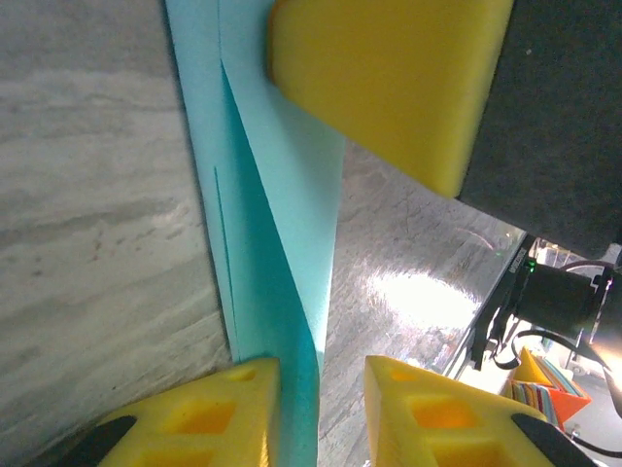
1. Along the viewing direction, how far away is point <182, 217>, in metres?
Roughly 0.069 m from the viewpoint.
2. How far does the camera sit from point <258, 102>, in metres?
It's 0.072 m away.
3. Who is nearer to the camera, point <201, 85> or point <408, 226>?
Point <201, 85> is nearer.
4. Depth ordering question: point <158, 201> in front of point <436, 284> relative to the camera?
Yes
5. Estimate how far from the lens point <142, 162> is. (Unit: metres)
Its depth is about 0.060 m.
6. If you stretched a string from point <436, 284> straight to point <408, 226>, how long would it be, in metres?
roughly 0.066 m
